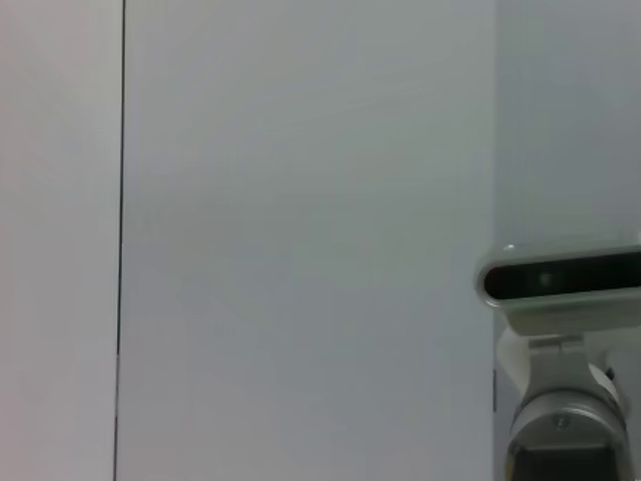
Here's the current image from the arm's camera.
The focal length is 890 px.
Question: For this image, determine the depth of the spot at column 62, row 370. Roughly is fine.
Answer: 79 cm

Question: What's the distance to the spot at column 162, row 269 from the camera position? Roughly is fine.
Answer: 85 cm

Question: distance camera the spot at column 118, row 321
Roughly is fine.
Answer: 86 cm

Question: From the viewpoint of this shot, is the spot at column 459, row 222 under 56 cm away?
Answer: no

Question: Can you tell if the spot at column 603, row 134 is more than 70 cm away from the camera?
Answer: yes

